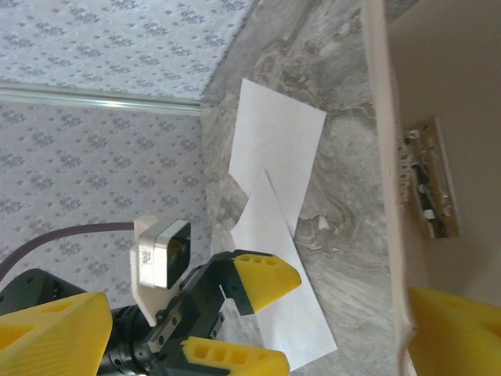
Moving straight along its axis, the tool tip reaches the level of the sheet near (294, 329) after 25.7 cm.
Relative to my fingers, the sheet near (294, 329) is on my right.
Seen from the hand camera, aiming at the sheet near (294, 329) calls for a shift down.
